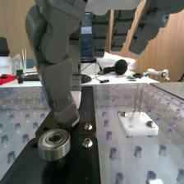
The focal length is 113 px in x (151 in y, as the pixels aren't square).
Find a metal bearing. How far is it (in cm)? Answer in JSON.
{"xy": [54, 153], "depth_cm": 7.8}
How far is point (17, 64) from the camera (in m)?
1.045
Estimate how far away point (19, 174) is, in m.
0.080
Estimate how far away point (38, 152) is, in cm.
9.7
